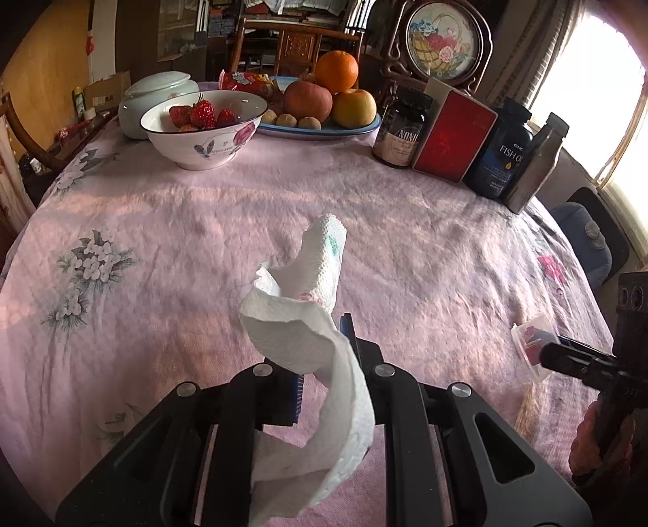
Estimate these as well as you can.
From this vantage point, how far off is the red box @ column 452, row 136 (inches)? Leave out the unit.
11.5
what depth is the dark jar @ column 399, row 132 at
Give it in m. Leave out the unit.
0.294
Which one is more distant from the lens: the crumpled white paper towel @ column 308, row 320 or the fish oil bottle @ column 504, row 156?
fish oil bottle
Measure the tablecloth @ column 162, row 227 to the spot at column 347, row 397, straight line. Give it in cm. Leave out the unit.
20.6
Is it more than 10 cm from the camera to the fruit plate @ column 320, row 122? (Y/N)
Y.
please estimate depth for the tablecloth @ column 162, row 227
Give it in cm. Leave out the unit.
18.6
